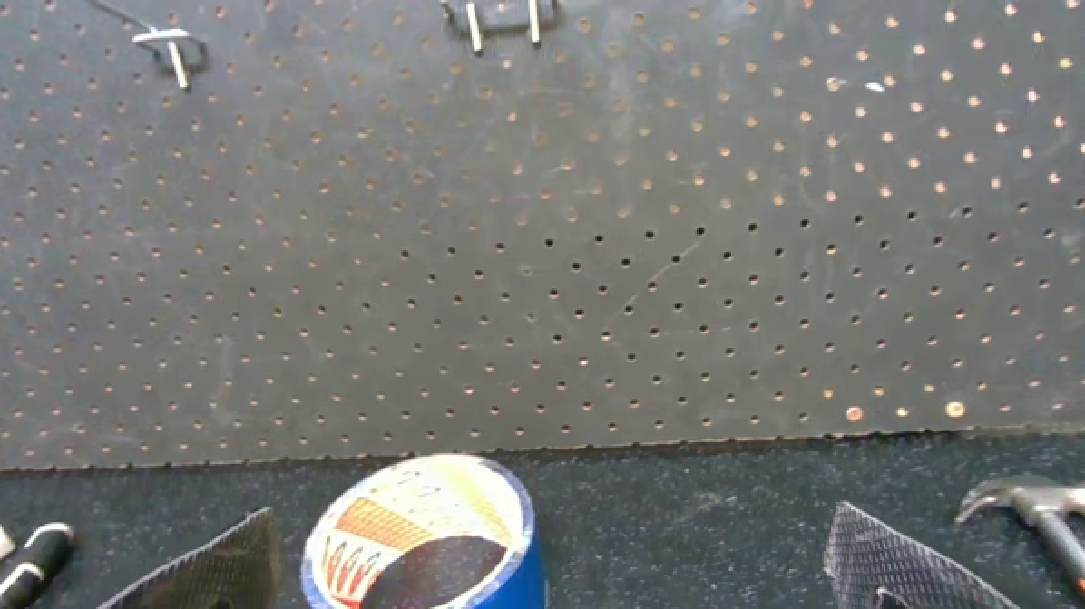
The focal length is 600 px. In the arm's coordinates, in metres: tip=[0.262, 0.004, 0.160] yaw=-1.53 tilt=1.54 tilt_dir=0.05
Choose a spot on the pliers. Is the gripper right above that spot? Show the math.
Pliers: pixel (17, 559)
Going straight down, the gripper lands: below the picture
Error right in the picture ≈ -0.296 m
Error up in the picture ≈ 0.127 m
Picture right, in the arm's axes = (cos(yaw), sin(yaw)) = (cos(-1.53), sin(-1.53)) = (0.041, -0.999)
Picture up, in the arm's axes = (-sin(yaw), cos(yaw)) = (0.999, 0.041)
Move = error right * picture right + error up * picture up = -0.296 * (0.041, -0.999) + 0.127 * (0.999, 0.041) = (0.115, 0.301) m
Goal = tip + move = (0.262, 0.004) + (0.115, 0.301) = (0.377, 0.305) m
Length of the move = sqrt(0.115^2 + 0.301^2) = 0.322 m
Lined up (within 0.02 m)? 0.322 >= 0.02, so no
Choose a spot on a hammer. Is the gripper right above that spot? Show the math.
Hammer: pixel (1047, 513)
Going straight down, the gripper lands: below the picture
Error right in the picture ≈ 0.198 m
Error up in the picture ≈ 0.116 m
Picture right, in the arm's axes = (cos(yaw), sin(yaw)) = (cos(-1.53), sin(-1.53)) = (0.041, -0.999)
Picture up, in the arm's axes = (-sin(yaw), cos(yaw)) = (0.999, 0.041)
Move = error right * picture right + error up * picture up = 0.198 * (0.041, -0.999) + 0.116 * (0.999, 0.041) = (0.124, -0.193) m
Goal = tip + move = (0.262, 0.004) + (0.124, -0.193) = (0.386, -0.189) m
Length of the move = sqrt(0.124^2 + (-0.193)^2) = 0.229 m
Lined up (within 0.02 m)? 0.229 >= 0.02, so no
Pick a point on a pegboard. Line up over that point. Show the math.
Pegboard: pixel (666, 236)
Going straight down, the gripper lands: below the picture
Error right in the picture ≈ 0.048 m
Error up in the picture ≈ 0.216 m
Picture right, in the arm's axes = (cos(yaw), sin(yaw)) = (cos(-1.53), sin(-1.53)) = (0.041, -0.999)
Picture up, in the arm's axes = (-sin(yaw), cos(yaw)) = (0.999, 0.041)
Move = error right * picture right + error up * picture up = 0.048 * (0.041, -0.999) + 0.216 * (0.999, 0.041) = (0.218, -0.039) m
Goal = tip + move = (0.262, 0.004) + (0.218, -0.039) = (0.480, -0.035) m
Length of the move = sqrt(0.218^2 + (-0.039)^2) = 0.221 m
Already lined up (within 0.02 m)? 0.221 >= 0.02, so no
